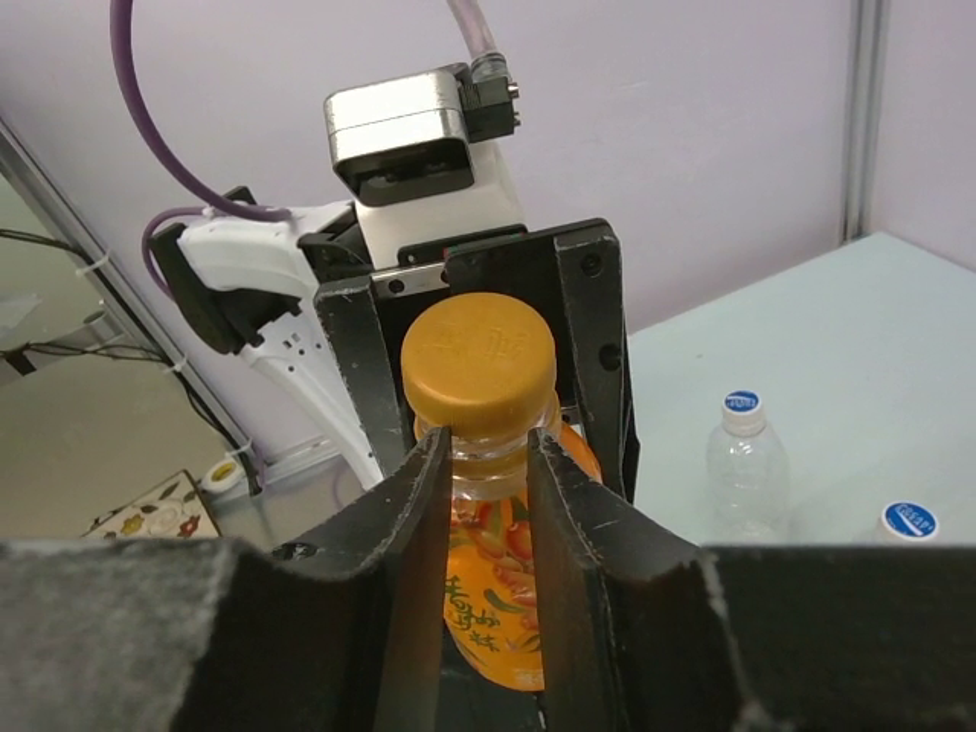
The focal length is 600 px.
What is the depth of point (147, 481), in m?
0.95
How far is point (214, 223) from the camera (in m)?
0.44
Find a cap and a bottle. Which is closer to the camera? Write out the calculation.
Cap: pixel (479, 351), depth ≈ 14.7 cm
Bottle: pixel (748, 456), depth ≈ 46.6 cm
Compare the depths: 14.7 < 46.6
Closer to the camera: cap
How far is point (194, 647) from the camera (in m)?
0.03
